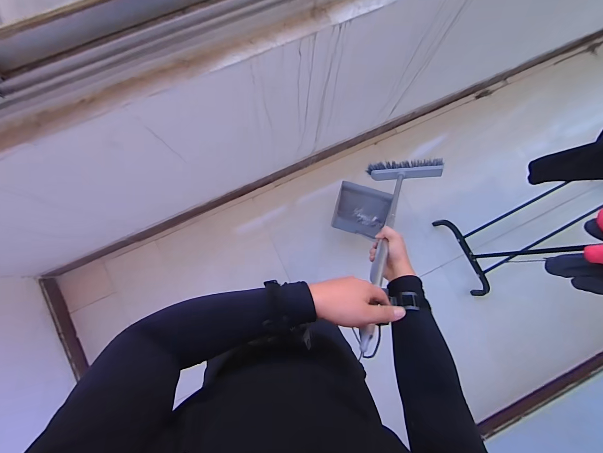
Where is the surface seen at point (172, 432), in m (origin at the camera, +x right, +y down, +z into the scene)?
(-0.147, 0.235, 0.321)

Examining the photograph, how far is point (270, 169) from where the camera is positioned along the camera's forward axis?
1425 mm

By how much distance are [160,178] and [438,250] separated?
5.004 ft

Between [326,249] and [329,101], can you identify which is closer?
[329,101]

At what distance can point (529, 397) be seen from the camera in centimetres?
163.9

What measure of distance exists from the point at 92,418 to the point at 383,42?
1.052 metres

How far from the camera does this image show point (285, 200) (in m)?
1.668

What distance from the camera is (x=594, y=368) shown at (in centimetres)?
157.2

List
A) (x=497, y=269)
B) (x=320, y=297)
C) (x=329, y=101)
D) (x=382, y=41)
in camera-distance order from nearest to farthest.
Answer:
(x=320, y=297) → (x=382, y=41) → (x=329, y=101) → (x=497, y=269)

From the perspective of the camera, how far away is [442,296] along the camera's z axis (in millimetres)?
1725

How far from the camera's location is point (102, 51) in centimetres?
59.1

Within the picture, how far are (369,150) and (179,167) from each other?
102.9 centimetres

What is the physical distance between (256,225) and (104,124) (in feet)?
2.803

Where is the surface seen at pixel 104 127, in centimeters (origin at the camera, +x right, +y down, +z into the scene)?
(-76.1, -38.4, 108.8)

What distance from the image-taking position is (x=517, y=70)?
171.6 centimetres

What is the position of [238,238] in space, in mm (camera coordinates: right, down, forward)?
(-372, 68, 1669)

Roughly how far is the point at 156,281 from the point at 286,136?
3.484 feet

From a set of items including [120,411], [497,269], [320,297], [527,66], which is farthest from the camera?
[527,66]

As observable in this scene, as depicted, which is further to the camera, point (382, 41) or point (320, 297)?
point (382, 41)

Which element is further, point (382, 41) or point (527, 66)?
point (527, 66)

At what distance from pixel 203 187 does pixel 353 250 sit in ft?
3.038

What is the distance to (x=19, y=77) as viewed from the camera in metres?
0.553

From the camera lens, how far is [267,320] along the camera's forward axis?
0.376m
